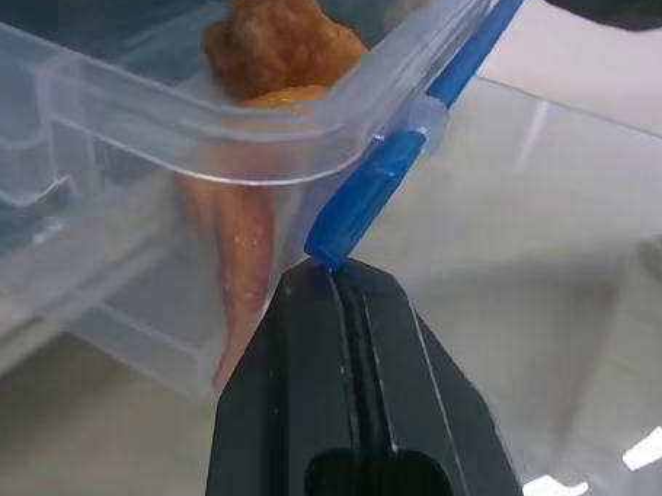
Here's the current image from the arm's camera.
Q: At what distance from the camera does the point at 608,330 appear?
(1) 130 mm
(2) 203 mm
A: (2) 203 mm
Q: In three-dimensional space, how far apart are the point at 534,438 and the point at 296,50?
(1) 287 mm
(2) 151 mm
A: (2) 151 mm
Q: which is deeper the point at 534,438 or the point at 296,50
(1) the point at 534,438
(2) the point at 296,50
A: (2) the point at 296,50
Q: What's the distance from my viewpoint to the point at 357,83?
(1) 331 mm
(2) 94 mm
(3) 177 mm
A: (2) 94 mm
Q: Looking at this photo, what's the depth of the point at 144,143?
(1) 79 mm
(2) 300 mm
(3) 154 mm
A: (1) 79 mm
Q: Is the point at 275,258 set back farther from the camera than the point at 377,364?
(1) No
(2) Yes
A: (2) Yes
